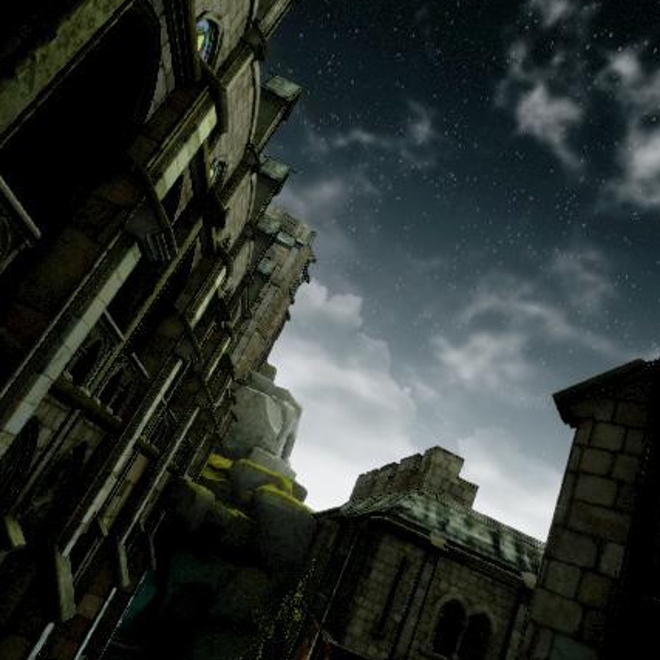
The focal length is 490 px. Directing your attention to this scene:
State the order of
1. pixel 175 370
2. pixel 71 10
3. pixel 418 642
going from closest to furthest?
1. pixel 71 10
2. pixel 175 370
3. pixel 418 642

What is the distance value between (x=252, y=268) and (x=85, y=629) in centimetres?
2334

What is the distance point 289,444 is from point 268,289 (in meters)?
14.4

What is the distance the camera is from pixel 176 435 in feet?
60.8

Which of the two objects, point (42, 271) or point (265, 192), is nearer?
point (42, 271)

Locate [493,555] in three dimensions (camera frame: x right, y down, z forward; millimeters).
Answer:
(6055, 8356, 17127)

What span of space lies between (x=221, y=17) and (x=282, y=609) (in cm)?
2470

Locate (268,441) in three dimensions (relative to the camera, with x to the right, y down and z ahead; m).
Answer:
(-4.70, 8.82, 38.35)

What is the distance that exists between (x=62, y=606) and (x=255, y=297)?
1237 inches

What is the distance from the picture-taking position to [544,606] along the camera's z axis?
4898mm

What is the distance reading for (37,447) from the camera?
9.23 m

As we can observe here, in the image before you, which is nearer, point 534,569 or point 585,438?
point 585,438

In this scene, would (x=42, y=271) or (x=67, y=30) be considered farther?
(x=42, y=271)

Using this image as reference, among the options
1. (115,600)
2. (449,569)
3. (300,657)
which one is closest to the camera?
(449,569)

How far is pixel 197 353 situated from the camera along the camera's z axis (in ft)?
44.5

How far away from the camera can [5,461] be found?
28.5 ft

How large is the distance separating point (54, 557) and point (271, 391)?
101ft

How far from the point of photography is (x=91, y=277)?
7644 mm

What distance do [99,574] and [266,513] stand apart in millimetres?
13478

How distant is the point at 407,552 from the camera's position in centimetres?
1658

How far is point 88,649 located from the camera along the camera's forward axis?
2047 centimetres

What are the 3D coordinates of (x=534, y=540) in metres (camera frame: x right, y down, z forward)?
(8.24, 8.52, 18.66)

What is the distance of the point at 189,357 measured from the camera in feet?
45.1
